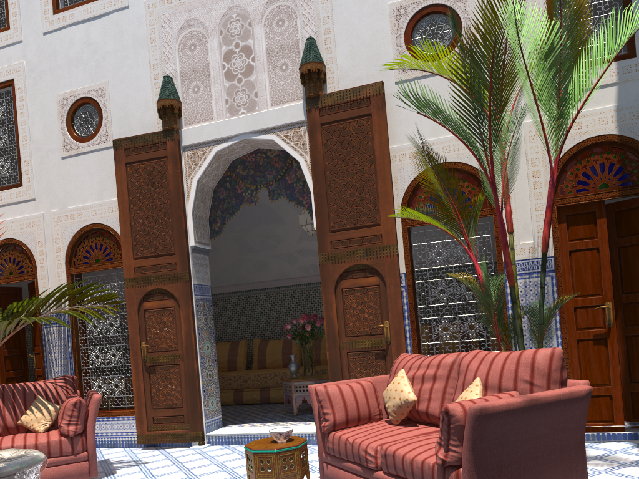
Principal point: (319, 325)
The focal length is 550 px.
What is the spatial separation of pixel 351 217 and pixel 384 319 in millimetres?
755

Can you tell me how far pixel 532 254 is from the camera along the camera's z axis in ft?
11.7

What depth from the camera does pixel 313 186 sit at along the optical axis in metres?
3.95

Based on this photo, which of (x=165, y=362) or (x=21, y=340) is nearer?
(x=165, y=362)

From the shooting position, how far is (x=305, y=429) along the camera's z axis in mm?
4190

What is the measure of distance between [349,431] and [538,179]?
2084 millimetres

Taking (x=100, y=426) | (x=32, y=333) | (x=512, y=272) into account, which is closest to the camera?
(x=512, y=272)

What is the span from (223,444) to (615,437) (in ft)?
9.05

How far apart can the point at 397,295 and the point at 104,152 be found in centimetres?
279

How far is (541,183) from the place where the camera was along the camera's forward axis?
3529 millimetres

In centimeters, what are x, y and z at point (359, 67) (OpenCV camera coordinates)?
(28, -184, 390)

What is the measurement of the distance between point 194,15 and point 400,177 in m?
2.15

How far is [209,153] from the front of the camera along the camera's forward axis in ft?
14.0

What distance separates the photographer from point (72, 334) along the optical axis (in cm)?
475

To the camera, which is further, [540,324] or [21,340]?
[21,340]

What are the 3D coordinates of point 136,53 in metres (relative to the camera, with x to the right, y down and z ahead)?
(-1.50, -2.23, 4.49)

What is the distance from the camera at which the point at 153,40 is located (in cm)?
443

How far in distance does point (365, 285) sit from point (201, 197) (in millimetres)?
1596

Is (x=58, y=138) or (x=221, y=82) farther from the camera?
(x=58, y=138)

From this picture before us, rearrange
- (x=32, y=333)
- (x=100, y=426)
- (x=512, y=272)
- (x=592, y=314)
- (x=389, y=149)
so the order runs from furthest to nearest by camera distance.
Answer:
(x=32, y=333) → (x=100, y=426) → (x=389, y=149) → (x=592, y=314) → (x=512, y=272)

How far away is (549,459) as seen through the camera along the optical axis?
207cm

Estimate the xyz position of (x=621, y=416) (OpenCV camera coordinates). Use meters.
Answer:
(1.90, 0.57, 3.44)

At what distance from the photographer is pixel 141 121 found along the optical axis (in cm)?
449
